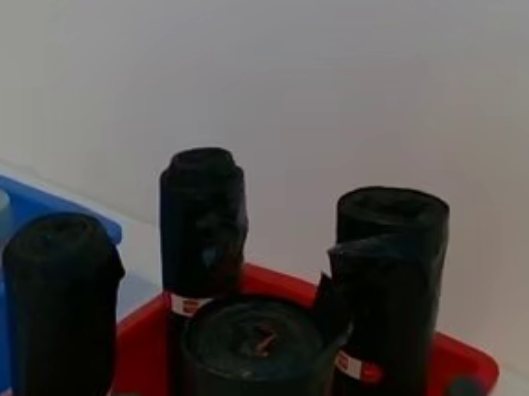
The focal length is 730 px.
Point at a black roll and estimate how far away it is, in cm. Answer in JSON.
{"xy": [61, 262], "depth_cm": 25.2}
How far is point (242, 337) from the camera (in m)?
0.220
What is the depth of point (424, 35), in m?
0.432
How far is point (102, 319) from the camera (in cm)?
26.8
